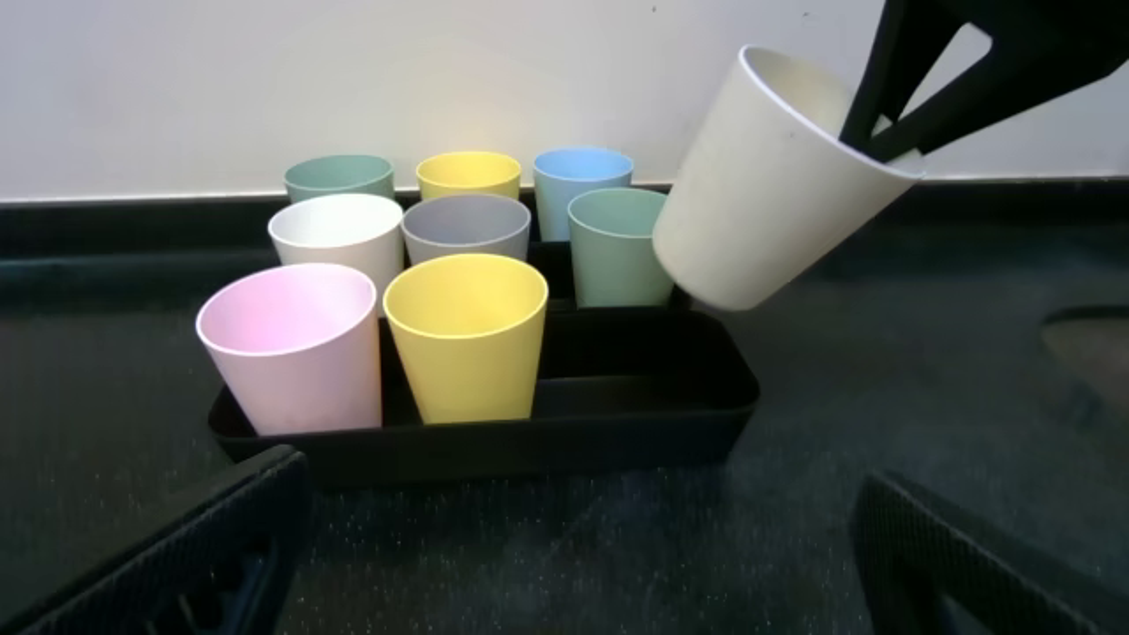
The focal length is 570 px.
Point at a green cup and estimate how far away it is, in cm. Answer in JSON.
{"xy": [621, 279], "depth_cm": 32.7}
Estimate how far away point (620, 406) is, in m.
0.325
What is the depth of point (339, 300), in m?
0.281
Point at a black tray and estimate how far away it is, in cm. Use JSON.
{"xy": [648, 390], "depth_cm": 33.6}
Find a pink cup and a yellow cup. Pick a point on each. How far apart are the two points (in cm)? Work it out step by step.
Pink cup: pixel (288, 323), depth ≈ 28.1 cm
Yellow cup: pixel (464, 300), depth ≈ 29.6 cm
Difference in the image plane ≈ 8.6 cm
Depth difference = 29.6 - 28.1 = 1.5 cm
Total distance = √(difference in the image plane² + depth difference²) = √(8.6² + 1.5²) = 8.7 cm
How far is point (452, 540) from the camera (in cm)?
25.4
